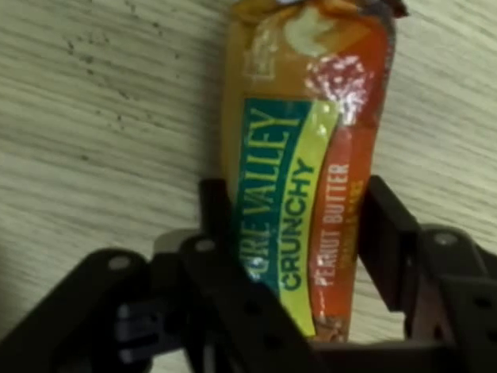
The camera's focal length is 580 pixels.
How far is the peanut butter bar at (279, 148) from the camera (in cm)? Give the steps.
True size ≈ 3.8 cm
Endpoints: (220, 137), (370, 165)
Size in the image = √((370 − 220)² + (165 − 137)²) = 153 px
Distance from the camera = focal length × true size / size in the image = 580 × 3.8 / 153 = 14.4 cm
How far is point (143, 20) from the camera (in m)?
0.16
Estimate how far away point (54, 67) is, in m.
0.16
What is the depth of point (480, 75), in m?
0.18
